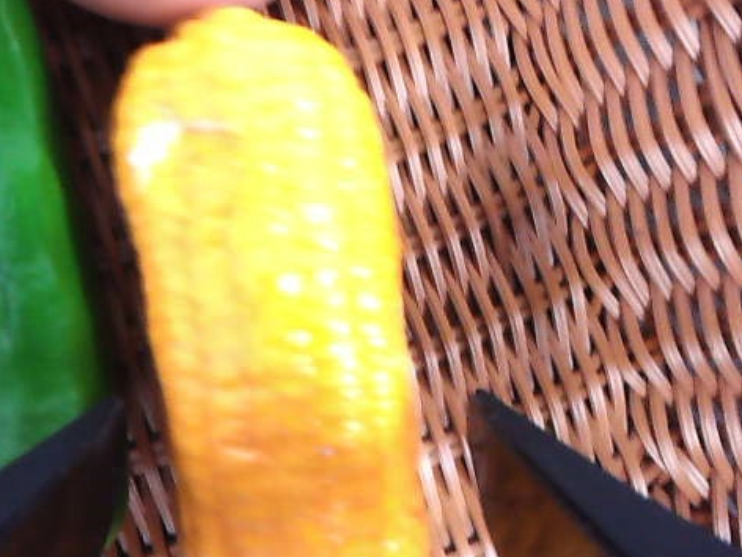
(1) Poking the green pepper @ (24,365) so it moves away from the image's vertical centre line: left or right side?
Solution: right
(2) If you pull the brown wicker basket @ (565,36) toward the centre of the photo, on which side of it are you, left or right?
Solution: left
